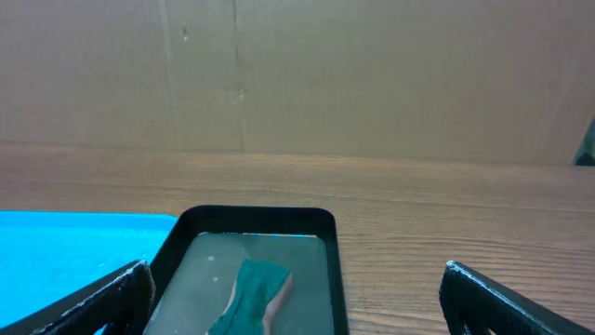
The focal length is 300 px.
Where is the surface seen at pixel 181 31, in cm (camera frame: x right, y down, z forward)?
(-21.2, -25.4, 56.4)

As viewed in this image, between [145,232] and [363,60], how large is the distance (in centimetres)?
45.5

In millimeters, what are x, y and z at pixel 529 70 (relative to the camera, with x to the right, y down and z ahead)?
(414, -170, 527)

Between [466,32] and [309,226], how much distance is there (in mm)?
432

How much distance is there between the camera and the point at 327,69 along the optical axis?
22.24 inches

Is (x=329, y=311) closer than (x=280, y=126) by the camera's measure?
Yes

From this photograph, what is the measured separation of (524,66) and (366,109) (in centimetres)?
27.9

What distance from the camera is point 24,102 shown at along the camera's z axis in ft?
2.158

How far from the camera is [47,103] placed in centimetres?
65.3

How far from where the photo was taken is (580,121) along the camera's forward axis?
1.815ft

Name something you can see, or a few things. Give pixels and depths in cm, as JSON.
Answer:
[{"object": "sponge", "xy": [253, 293], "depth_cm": 27.4}]

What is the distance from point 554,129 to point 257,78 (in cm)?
57.2

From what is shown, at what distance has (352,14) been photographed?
521 mm

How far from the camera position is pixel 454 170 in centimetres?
56.4

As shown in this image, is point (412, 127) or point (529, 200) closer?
point (529, 200)

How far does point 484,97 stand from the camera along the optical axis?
55.4 cm

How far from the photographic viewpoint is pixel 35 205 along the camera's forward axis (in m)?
0.462

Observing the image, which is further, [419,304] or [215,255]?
[215,255]
